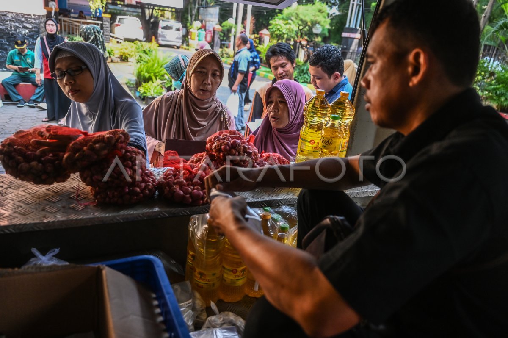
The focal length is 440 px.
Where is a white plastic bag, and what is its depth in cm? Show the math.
Pixel: (45, 259)
Endpoints: (21, 267), (67, 261)
Size in the image = sqrt((67 - 21)**2 + (267 - 261)**2) = 46 px
Real size ~ 13.3 cm
Depth = focal length * real size / size in the image = 440 * 13.3 / 46 = 127.2 cm
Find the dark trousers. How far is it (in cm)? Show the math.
Pixel: (323, 209)
Endpoints: (298, 216), (353, 201)
Size in the image = sqrt((353 - 298)**2 + (216 - 201)**2) = 57 px
Real size ~ 16.0 cm
Depth = focal length * real size / size in the image = 440 * 16.0 / 57 = 123.5 cm
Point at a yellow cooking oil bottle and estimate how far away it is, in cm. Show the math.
Pixel: (208, 263)
Endpoints: (208, 217), (208, 306)
Size in the image = 306 - 217 = 89 px
Real size ~ 29.4 cm
Depth = focal length * real size / size in the image = 440 * 29.4 / 89 = 145.3 cm
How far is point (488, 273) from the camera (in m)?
0.870
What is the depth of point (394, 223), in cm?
78.4
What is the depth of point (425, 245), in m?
0.773
